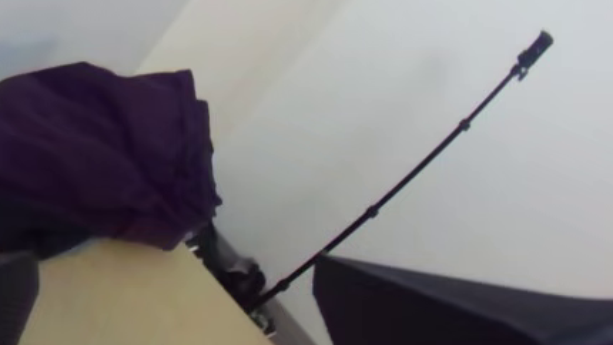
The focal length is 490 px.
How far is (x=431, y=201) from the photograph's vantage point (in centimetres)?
178.4

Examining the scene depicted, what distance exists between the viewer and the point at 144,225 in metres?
0.476

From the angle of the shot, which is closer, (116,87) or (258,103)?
(116,87)

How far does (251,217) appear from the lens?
199.6 centimetres

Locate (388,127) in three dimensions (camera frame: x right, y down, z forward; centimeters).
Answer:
(30.2, -15.7, 177.3)

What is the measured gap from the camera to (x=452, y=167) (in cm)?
174.0

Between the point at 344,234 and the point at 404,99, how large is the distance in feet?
2.219

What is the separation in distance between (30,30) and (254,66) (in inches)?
37.18

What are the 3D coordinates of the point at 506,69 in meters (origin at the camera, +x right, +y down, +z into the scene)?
(0.728, -0.342, 1.622)

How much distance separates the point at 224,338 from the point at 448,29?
4.691ft

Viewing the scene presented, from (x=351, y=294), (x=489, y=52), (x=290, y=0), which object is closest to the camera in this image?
(x=351, y=294)

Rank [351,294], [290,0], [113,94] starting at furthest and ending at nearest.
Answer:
[290,0] > [113,94] > [351,294]

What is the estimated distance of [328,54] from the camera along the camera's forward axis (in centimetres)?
176.3

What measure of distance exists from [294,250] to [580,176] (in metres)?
1.165

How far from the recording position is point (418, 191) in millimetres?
1789

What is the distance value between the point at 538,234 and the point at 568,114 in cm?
43.9

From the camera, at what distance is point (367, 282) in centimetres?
9.2

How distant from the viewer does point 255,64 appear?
4.834 ft

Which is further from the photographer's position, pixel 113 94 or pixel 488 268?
pixel 488 268

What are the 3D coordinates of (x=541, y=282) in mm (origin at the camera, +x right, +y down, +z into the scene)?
(934, 424, 1732)

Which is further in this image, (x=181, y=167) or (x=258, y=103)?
(x=258, y=103)

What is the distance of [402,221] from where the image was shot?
1825mm

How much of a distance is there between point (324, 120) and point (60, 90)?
4.569ft
